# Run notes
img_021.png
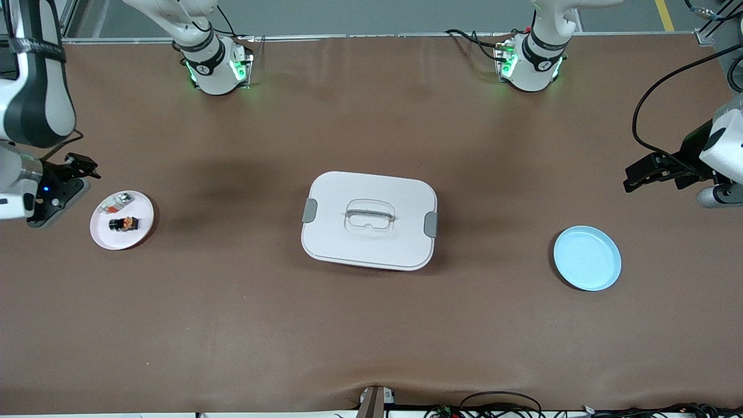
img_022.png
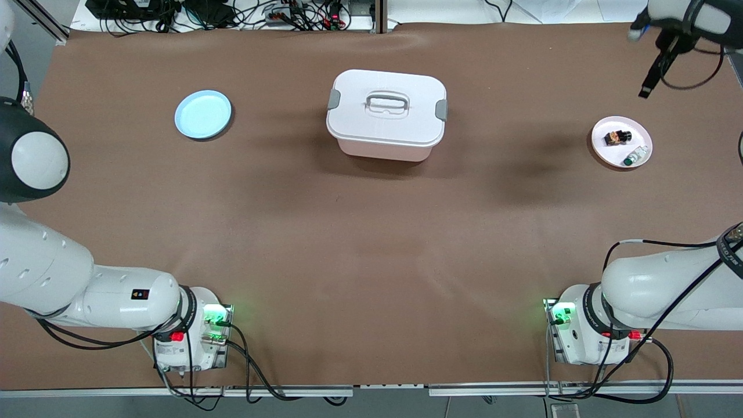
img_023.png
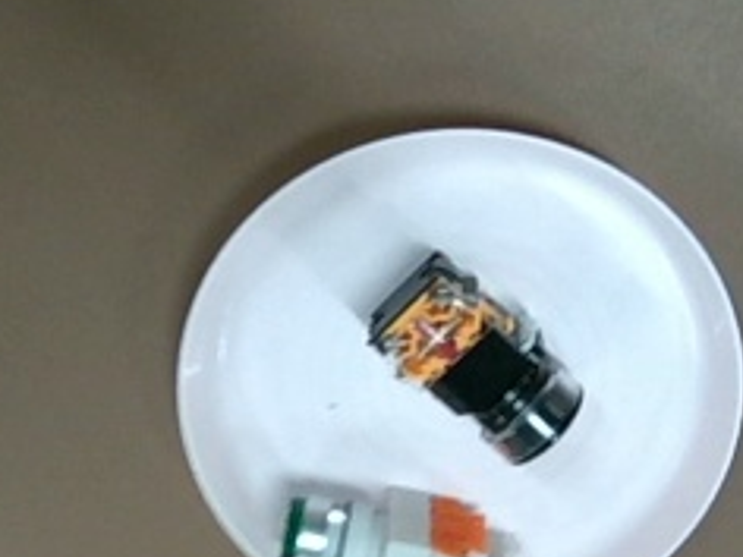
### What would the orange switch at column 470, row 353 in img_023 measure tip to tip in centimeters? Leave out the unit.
7.0

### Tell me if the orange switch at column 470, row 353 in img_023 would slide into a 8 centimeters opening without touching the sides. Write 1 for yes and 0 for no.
1

